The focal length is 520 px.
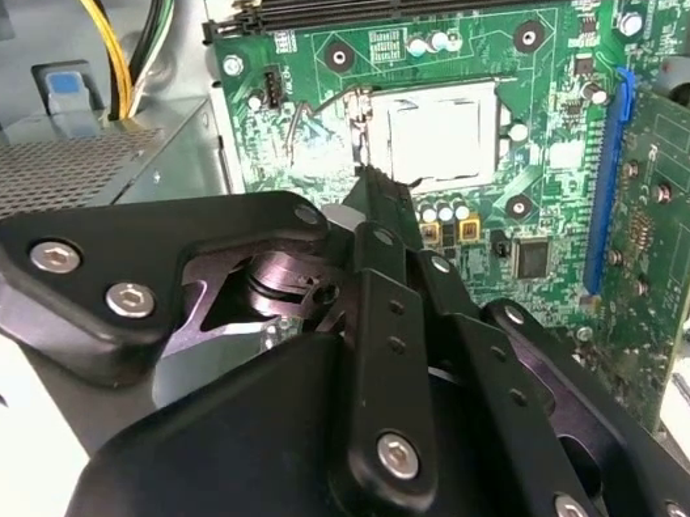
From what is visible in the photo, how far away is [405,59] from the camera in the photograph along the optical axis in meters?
0.206

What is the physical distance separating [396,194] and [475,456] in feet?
0.299

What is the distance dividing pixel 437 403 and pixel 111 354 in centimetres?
5.1

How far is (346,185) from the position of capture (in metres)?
0.236

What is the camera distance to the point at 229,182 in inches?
9.52

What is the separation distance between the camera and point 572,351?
0.861ft

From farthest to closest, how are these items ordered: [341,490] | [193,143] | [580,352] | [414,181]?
[580,352] → [414,181] → [193,143] → [341,490]

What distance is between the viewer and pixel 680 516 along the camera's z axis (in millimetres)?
81

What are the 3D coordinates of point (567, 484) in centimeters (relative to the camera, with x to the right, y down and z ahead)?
(3.1, 3.1, 7.3)

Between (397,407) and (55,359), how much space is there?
4.6 centimetres

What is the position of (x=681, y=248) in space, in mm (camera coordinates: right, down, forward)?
(116, -4, 177)

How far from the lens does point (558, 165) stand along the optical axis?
0.229 meters

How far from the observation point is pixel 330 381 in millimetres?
80

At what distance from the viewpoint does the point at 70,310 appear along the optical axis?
0.065 metres

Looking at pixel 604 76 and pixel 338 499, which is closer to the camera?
pixel 338 499

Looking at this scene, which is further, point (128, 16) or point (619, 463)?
point (128, 16)

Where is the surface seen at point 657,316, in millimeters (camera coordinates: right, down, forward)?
(119, 22, 197)

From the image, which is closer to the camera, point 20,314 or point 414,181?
point 20,314

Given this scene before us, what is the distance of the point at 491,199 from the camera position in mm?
239

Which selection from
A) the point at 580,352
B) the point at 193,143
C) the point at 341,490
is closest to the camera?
the point at 341,490

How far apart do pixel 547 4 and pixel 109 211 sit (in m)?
0.183

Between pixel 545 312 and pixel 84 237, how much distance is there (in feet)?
0.802

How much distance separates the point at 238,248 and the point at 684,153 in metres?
0.154
